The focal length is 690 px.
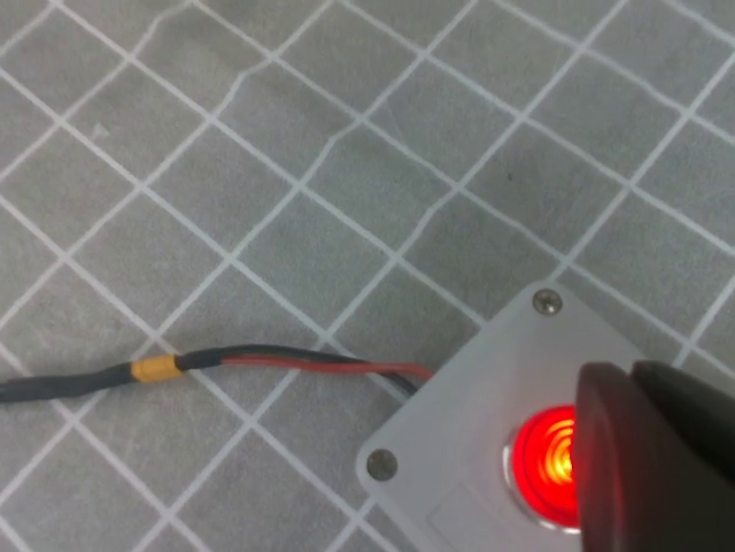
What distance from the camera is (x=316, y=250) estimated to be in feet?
0.79

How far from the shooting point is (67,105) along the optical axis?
0.27 m

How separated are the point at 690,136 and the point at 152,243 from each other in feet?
0.63

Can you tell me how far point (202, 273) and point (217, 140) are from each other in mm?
52

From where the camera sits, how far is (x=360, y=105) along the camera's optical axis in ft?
0.85

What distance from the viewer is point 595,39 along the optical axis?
0.26 metres

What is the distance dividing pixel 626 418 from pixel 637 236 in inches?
6.28

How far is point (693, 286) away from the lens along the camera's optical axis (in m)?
0.23

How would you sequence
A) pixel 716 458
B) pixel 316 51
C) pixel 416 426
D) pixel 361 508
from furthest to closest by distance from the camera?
pixel 316 51 → pixel 361 508 → pixel 416 426 → pixel 716 458

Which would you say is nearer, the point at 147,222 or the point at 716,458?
the point at 716,458

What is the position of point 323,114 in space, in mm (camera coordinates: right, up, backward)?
(-13, 63, -259)

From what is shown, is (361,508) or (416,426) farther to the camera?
(361,508)

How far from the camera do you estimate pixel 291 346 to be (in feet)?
0.75

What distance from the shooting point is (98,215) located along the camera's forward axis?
0.826 ft

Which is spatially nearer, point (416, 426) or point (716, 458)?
point (716, 458)

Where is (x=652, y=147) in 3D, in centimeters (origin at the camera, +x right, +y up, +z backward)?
(10.3, 4.8, -24.5)

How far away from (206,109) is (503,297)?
0.431ft

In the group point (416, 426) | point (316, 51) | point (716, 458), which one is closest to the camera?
point (716, 458)

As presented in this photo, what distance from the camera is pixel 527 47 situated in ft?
0.86

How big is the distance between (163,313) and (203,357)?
0.02 m

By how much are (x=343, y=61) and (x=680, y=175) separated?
0.421ft

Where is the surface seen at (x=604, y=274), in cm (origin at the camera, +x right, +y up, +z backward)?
(8.1, 0.3, -23.0)

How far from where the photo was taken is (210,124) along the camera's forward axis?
0.26m
